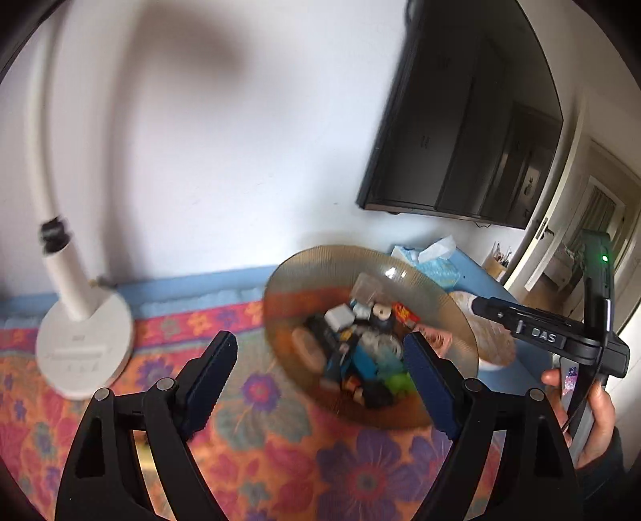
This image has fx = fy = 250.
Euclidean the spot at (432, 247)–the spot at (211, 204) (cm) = 38.2
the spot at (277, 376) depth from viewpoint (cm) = 24.8
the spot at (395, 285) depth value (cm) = 36.5
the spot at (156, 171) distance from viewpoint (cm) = 23.2
